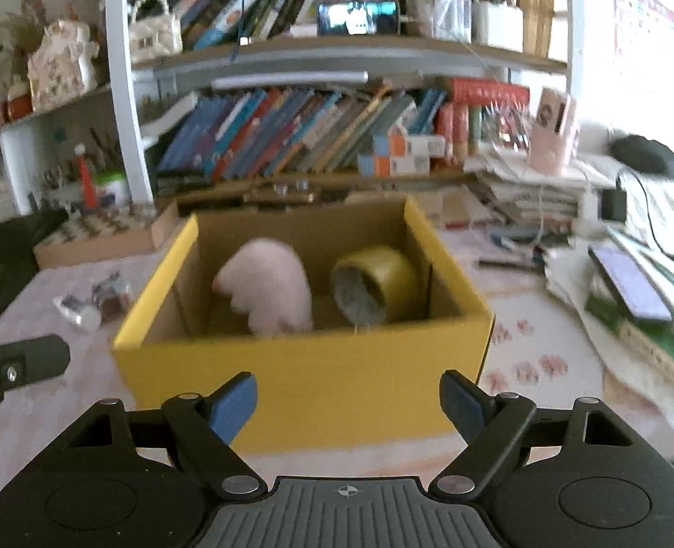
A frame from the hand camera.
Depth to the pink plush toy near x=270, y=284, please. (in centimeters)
~33.6cm.
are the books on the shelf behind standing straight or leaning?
mostly leaning
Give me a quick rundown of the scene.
A gripper is facing an open box on a cluttered desk, with a soft toy and a roll inside it. Behind it are shelves packed with leaning books, and papers and a phone lie off to the right. A checkered board sits on the left side of the desk.
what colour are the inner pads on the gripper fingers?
The pads are blue.
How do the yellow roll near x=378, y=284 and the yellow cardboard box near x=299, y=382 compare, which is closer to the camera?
The yellow cardboard box.
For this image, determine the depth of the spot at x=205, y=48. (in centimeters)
~55.5cm.
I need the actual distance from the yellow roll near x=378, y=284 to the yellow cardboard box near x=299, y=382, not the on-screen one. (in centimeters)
~13.8cm.
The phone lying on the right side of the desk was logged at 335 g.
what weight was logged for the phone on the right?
335 g
